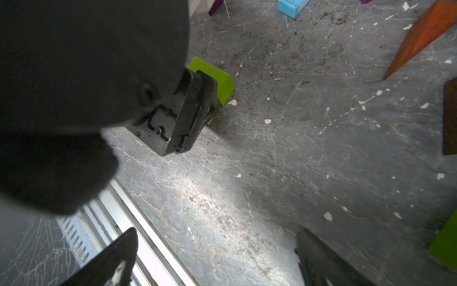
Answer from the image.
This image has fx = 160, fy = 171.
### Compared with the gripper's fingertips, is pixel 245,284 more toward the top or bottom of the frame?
bottom

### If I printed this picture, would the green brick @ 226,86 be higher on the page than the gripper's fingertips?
yes

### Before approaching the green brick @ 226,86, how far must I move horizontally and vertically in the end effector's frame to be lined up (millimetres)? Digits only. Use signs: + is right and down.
[5, -57]

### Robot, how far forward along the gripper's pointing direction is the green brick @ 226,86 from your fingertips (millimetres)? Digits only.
143

